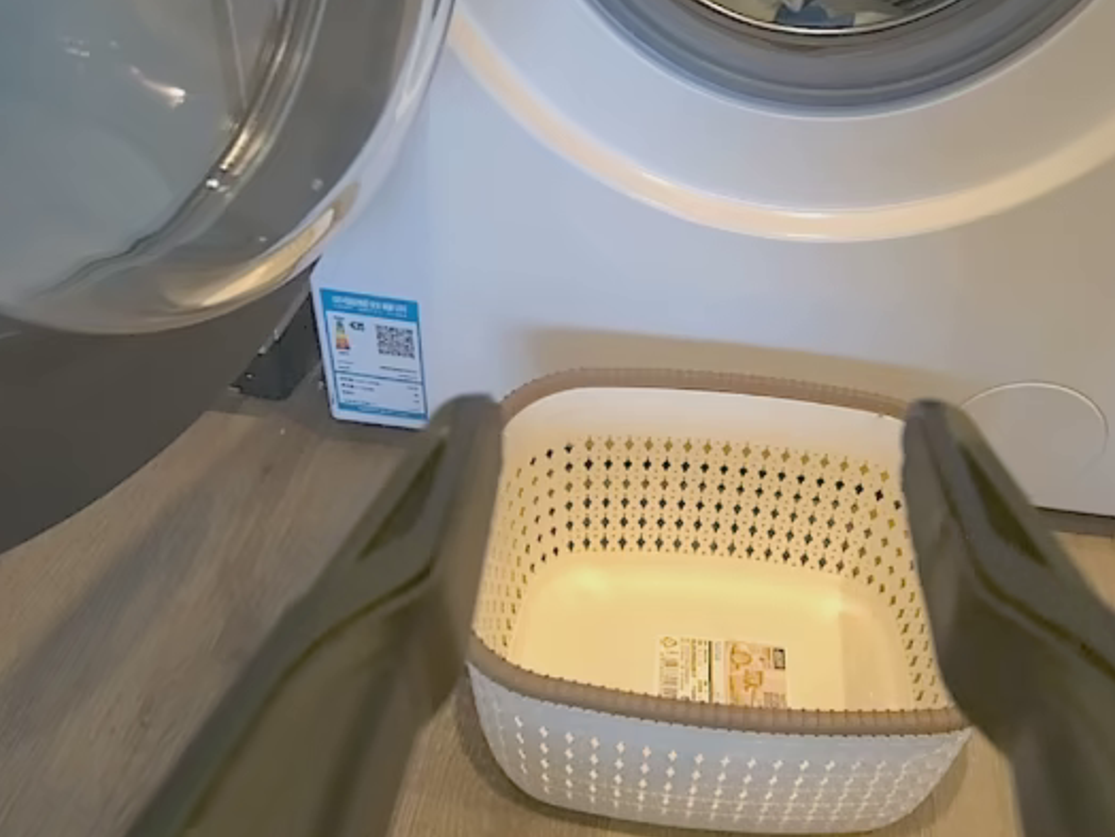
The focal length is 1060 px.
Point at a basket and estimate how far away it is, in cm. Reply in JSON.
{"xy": [696, 659], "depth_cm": 66.6}
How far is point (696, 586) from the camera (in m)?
0.709
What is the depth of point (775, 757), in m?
0.499
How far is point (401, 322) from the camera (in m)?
0.716
